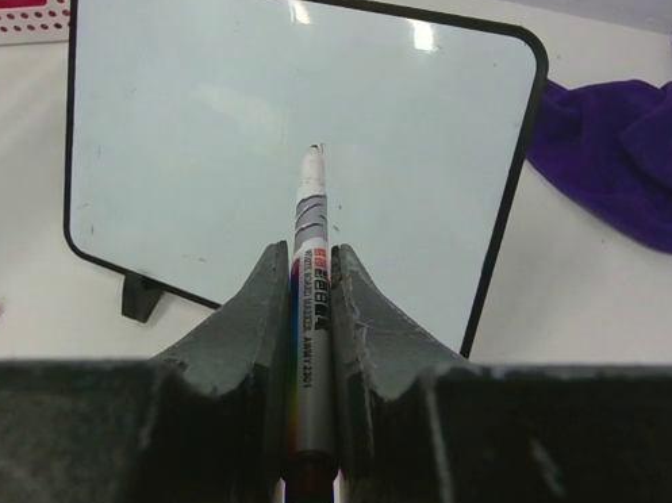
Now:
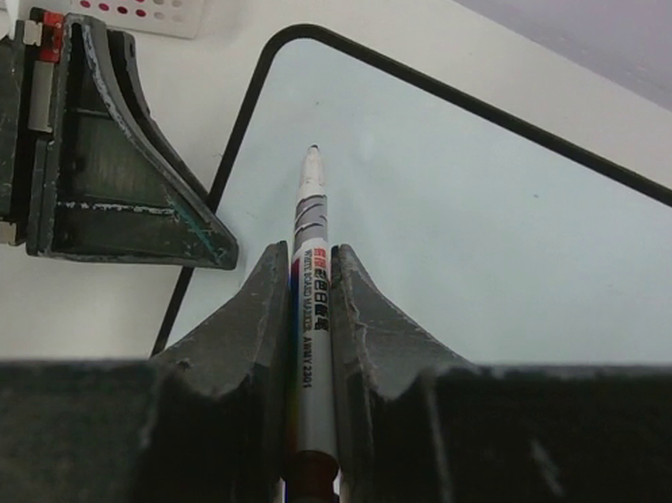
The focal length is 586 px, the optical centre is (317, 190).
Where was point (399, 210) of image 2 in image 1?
[170, 65]
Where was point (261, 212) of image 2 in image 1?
[97, 96]
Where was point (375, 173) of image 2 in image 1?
[150, 44]
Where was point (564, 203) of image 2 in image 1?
[256, 24]
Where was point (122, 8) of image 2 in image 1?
[57, 24]
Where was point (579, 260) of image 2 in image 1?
[277, 61]
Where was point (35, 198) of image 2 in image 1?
moved
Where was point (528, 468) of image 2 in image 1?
on the gripper
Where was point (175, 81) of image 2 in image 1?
[103, 68]
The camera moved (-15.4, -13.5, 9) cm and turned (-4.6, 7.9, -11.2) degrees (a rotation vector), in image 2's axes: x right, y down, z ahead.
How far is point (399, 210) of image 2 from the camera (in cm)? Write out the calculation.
Same point in image 1: (170, 65)
Lens distortion: small
Without the rotation = (170, 65) rotated by (4.6, -7.9, 11.2) degrees = (111, -28)
Parallax in x = 111 - 399 = -288 px
Pixels from centre = 111 - 317 = -206 px
Depth = (focal length · move right - pixels from centre · move ahead) / parallax = (586 · (-15.4) - (-206) · 9) / (-288) = (-9024.4 - (-1854)) / (-288) = -7170.4 / (-288) = 24.9 cm
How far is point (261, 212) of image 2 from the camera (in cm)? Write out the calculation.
Same point in image 1: (97, 96)
Lens distortion: small
Without the rotation = (97, 96) rotated by (4.6, -7.9, 11.2) degrees = (24, -13)
Parallax in x = 24 - 261 = -237 px
Pixels from centre = 24 - 317 = -293 px
Depth = (focal length · move right - pixels from centre · move ahead) / parallax = (586 · (-15.4) - (-293) · 9) / (-237) = (-9024.4 - (-2637)) / (-237) = -6387.4 / (-237) = 27.0 cm
